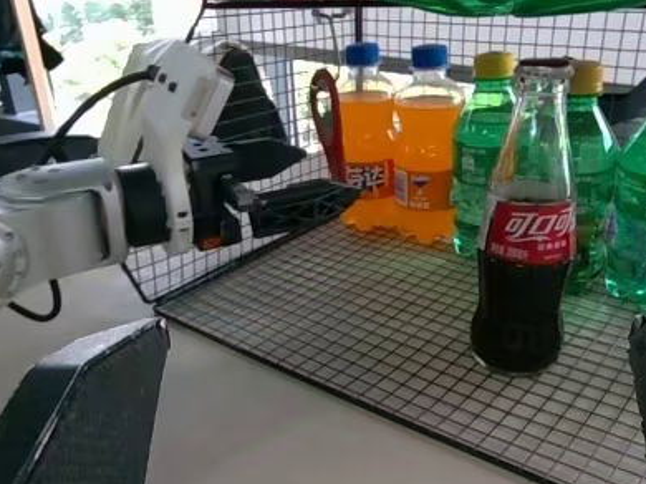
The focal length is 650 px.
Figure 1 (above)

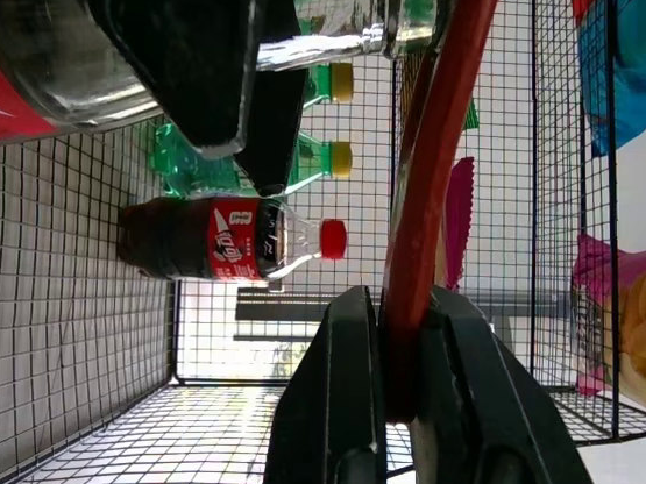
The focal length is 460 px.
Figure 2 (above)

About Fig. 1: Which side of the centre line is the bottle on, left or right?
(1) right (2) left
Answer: (1)
